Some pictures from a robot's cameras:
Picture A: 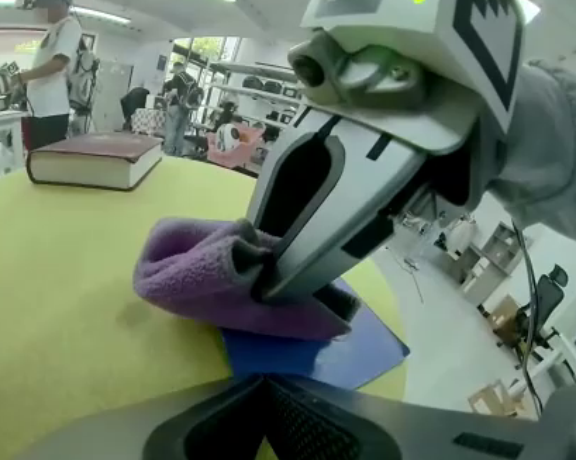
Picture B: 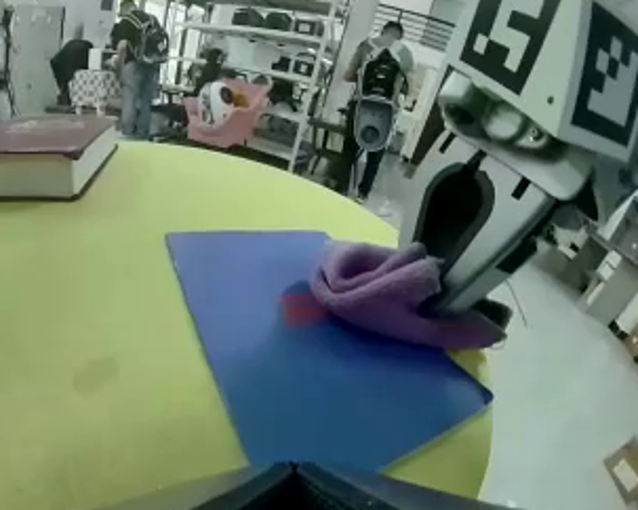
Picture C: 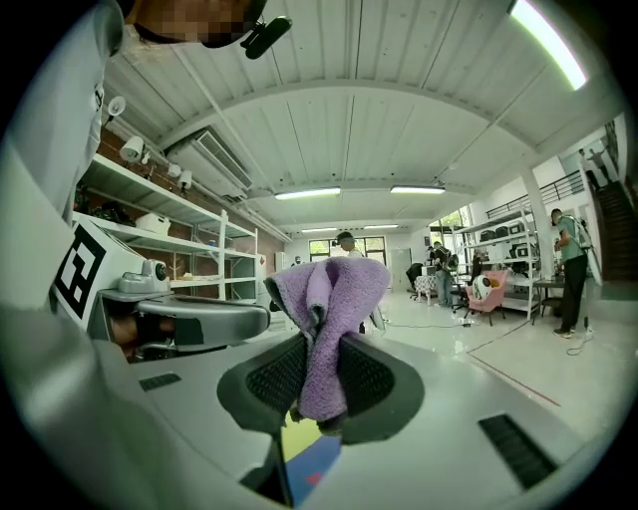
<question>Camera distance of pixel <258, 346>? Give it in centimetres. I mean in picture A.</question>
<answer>approx. 12.1 cm</answer>
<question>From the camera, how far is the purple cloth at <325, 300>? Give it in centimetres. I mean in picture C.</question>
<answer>approx. 9.8 cm</answer>
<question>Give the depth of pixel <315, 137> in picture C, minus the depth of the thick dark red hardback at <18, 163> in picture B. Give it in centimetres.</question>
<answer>166.5 cm</answer>
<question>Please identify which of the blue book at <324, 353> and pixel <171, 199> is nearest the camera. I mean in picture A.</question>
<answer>the blue book at <324, 353></answer>
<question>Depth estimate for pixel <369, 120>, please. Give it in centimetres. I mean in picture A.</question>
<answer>approx. 11.0 cm</answer>
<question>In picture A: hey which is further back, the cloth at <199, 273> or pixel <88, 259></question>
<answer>pixel <88, 259></answer>
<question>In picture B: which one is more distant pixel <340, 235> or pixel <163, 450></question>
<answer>pixel <340, 235></answer>
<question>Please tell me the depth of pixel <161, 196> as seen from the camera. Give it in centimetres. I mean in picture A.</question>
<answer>approx. 26.2 cm</answer>
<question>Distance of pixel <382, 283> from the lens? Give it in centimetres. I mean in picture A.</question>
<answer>approx. 27.2 cm</answer>
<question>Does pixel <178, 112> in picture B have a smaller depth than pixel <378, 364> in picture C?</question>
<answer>nope</answer>
